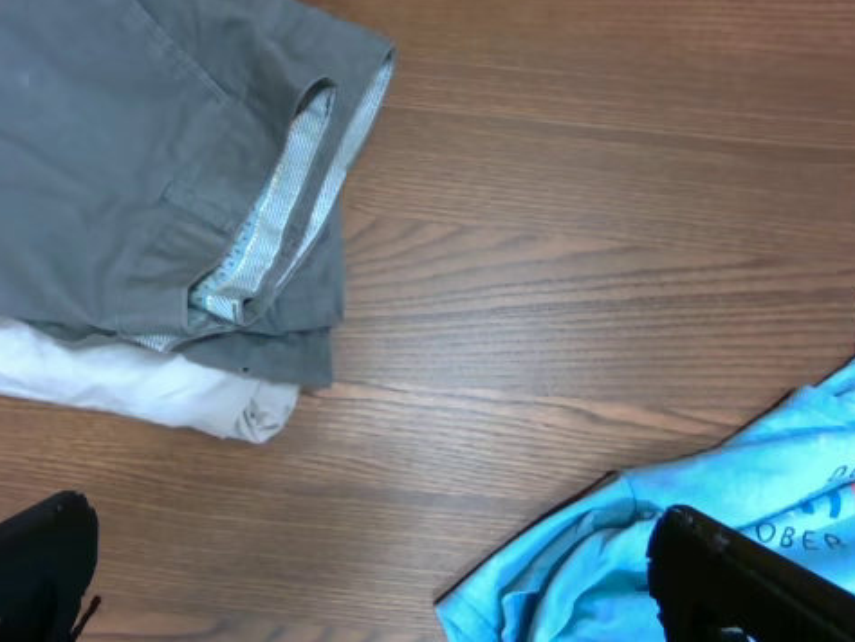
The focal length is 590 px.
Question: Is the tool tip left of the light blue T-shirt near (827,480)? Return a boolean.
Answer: True

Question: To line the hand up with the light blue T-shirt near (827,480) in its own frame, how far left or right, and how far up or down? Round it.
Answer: 12 inches to the right; 8 inches down.

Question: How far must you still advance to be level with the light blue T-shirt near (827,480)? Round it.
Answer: ~9 inches.

